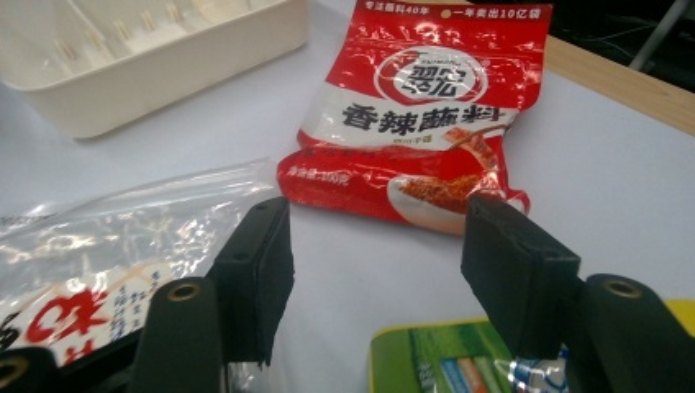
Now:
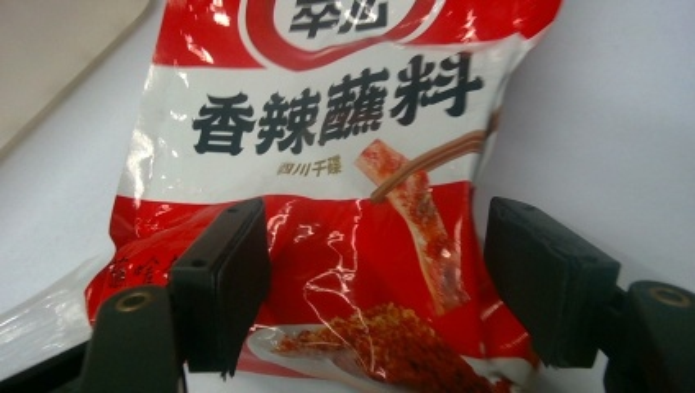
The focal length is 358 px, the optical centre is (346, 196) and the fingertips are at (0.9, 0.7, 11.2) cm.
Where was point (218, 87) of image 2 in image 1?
[359, 101]
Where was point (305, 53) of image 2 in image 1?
[409, 98]
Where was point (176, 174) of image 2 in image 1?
[331, 130]
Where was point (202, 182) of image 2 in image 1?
[346, 137]
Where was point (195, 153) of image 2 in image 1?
[343, 124]
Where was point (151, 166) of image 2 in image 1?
[317, 124]
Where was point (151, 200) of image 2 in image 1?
[315, 137]
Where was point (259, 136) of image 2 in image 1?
[380, 125]
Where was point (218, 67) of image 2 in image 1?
[360, 93]
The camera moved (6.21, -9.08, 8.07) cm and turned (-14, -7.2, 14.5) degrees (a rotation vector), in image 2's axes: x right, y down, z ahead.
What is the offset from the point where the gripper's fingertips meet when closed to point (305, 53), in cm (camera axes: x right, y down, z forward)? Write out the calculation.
In image 1: (409, 98)
Lens distortion: small
Without the rotation = (409, 98) rotated by (14, 7.2, -14.5) degrees = (424, -30)
Disparity in x = 424 - 305 = 119 px
Pixels from centre = 424 - 346 = 78 px
Depth = (focal length × move right - pixels from centre × move ahead) / disparity = (358 × 6.21 - 78 × 8.07) / 119 = (2223.18 - 629.46) / 119 = 1593.72 / 119 = 13.4 cm
Right of the camera = (x - centre x) × depth / focal length = (305 - 346) × 13.4 / 358 = -1.5 cm
Down from the camera = (y - centre y) × depth / focal length = (53 - 196) × 13.4 / 358 = -5.4 cm
Offset = (right, down, depth) - fingertips = (-1.5, -5.4, 13.4) - (0.9, 0.7, 11.2) = (-2.4, -6.1, 2.2) cm
If I closed now, would that point be between the fingertips? no
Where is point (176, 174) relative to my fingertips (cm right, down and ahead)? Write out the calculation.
In image 1: (331, 130)
Lens distortion: small
Without the rotation = (331, 130) rotated by (14, 7.2, -14.5) degrees = (347, 35)
Disparity in x = 347 - 176 = 171 px
Pixels from centre = 347 - 346 = 1 px
Depth = (focal length × move right - pixels from centre × move ahead) / disparity = (358 × 6.21 - 1 × 8.07) / 171 = (2223.18 - 8.07) / 171 = 2215.11 / 171 = 13.0 cm
Right of the camera = (x - centre x) × depth / focal length = (176 - 346) × 13.0 / 358 = -6.2 cm
Down from the camera = (y - centre y) × depth / focal length = (174 - 196) × 13.0 / 358 = -0.8 cm
Offset = (right, down, depth) - fingertips = (-6.2, -0.8, 13.0) - (0.9, 0.7, 11.2) = (-7.1, -1.5, 1.8) cm
If I closed now, would that point be between the fingertips? no
